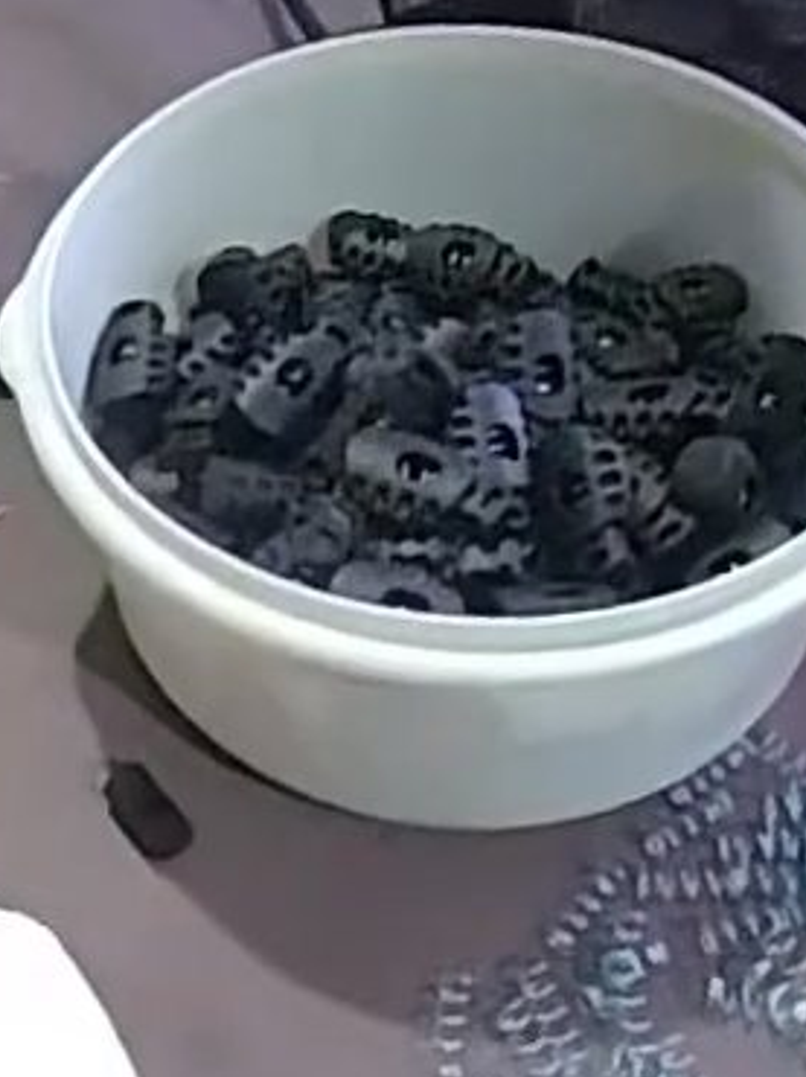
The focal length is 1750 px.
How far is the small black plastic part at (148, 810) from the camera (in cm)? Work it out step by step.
Opposite edges: (107, 763), (180, 854)
Actual span: about 2.2 cm
Apparent span = sqrt((180 - 107)^2 + (854 - 763)^2) = 117 px
Depth = focal length * actual span / apparent span = 1750 * 2.2 / 117 = 32.9 cm
